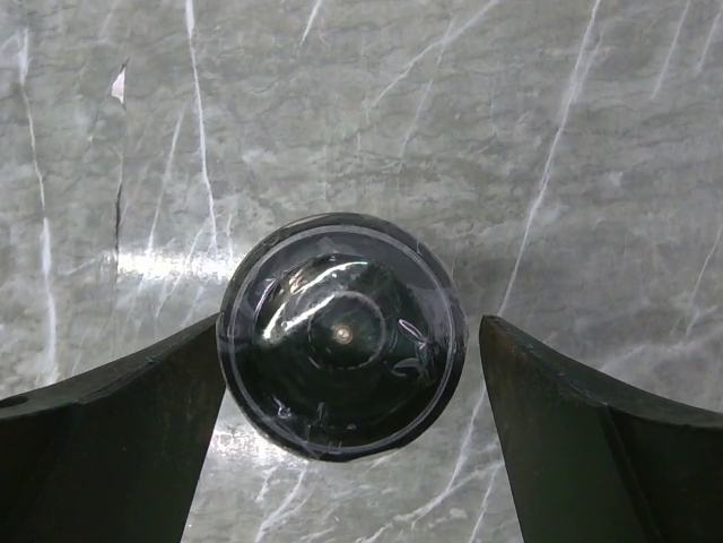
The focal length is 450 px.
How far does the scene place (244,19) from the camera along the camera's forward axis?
9.66 inches

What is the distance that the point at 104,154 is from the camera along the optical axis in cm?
24.9

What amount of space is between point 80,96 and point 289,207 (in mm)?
137

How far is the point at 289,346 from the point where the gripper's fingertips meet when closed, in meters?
0.04

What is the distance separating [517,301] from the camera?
237 mm

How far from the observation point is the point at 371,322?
4.29 inches

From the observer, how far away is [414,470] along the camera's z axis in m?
0.24

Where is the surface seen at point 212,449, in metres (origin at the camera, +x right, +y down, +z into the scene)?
(-0.087, 0.100, 0.245)

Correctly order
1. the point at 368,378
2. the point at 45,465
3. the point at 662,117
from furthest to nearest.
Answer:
1. the point at 662,117
2. the point at 368,378
3. the point at 45,465

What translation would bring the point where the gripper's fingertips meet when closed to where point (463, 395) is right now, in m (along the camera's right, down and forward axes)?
(0.056, 0.049, 0.089)

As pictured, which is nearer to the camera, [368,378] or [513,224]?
[368,378]

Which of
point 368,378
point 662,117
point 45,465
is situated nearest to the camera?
point 45,465

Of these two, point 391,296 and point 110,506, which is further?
point 391,296

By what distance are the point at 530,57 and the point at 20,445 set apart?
26.1 cm

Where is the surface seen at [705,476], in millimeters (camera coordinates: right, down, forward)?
(39, 24, 51)

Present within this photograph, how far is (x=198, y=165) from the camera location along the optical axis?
24.6cm

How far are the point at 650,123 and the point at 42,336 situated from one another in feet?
1.17

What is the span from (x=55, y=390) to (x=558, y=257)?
0.22 m

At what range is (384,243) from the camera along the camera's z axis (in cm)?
11.0

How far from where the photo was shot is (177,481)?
0.11m

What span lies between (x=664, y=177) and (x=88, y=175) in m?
0.32

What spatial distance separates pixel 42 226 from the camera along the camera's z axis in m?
0.25

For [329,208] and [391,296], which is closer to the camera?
[391,296]

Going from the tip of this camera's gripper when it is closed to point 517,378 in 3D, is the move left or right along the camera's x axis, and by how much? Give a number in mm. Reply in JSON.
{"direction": "right", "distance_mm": 42}

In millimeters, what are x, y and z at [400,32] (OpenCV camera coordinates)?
(17, -129, 241)

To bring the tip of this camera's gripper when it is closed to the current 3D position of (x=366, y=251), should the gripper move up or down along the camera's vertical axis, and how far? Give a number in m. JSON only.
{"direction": "up", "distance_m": 0.023}

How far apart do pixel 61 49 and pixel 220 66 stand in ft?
0.31
